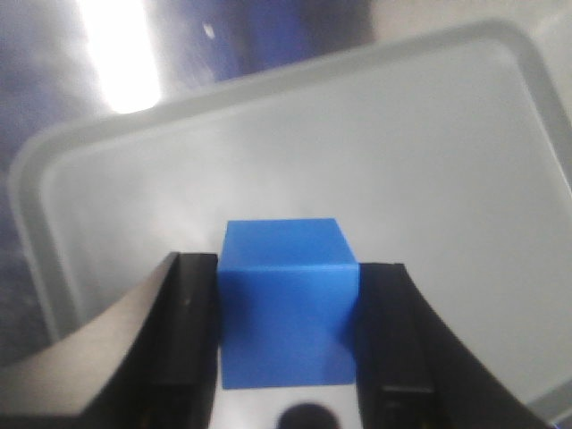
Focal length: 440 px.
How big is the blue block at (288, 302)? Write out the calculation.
Physical span ≈ 4.7 cm
Opposite edges: (286, 220), (291, 385)
Span in pixels = √((291 - 286)² + (385 - 220)²) = 165 px
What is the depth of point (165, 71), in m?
0.266
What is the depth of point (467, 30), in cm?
29.6
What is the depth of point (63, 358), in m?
0.071
